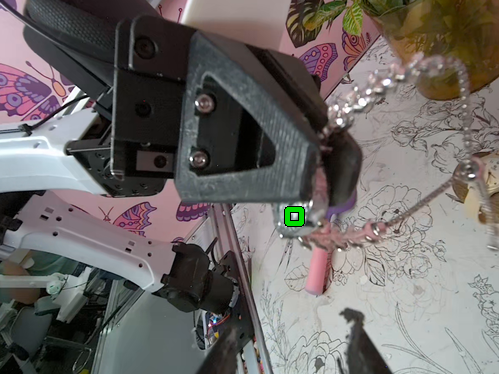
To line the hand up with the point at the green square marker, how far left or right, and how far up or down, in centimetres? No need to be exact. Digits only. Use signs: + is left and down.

0, -4

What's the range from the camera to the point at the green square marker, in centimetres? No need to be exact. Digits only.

8

